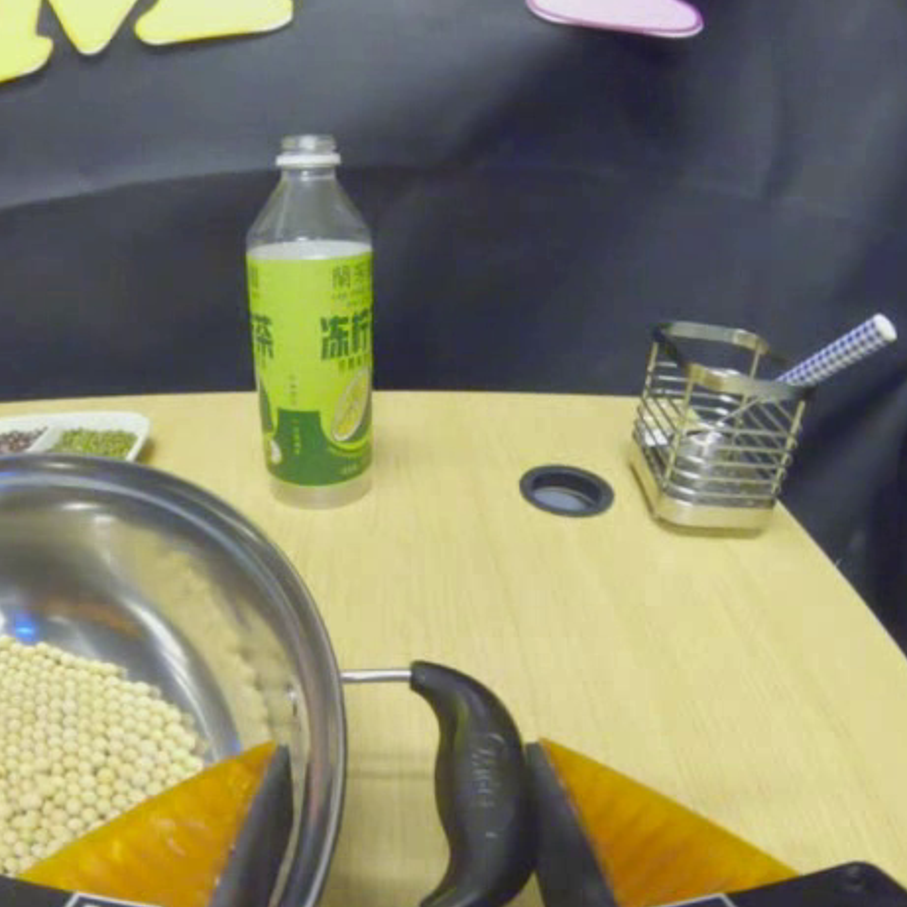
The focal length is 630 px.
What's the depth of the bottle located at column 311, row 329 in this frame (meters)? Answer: Looks like 0.287 meters.
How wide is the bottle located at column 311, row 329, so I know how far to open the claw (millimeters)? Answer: 61 millimeters wide.
